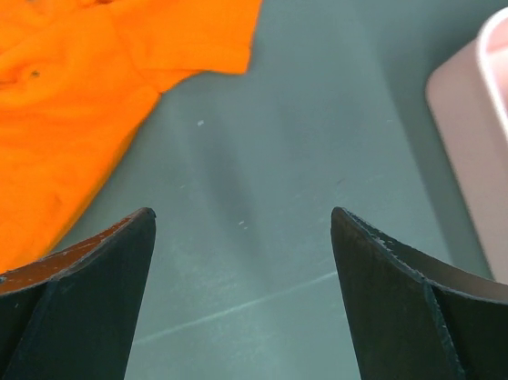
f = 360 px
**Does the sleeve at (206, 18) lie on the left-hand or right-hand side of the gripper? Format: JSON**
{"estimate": "left"}

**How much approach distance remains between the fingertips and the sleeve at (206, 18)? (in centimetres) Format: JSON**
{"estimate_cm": 19.0}

